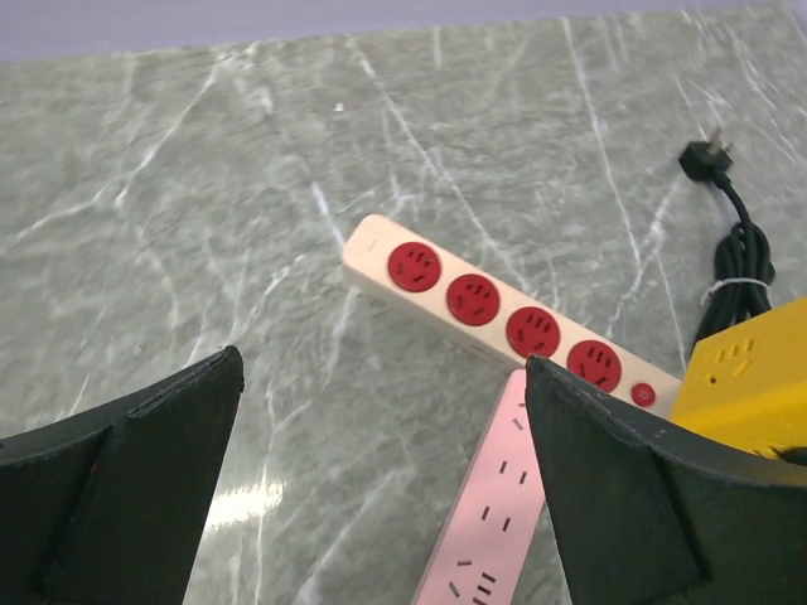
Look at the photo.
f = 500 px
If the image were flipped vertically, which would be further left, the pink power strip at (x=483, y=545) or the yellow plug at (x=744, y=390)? the pink power strip
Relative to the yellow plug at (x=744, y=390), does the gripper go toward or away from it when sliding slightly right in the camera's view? toward
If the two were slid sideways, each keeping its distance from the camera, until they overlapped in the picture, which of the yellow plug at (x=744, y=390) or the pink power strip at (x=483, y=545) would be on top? the yellow plug
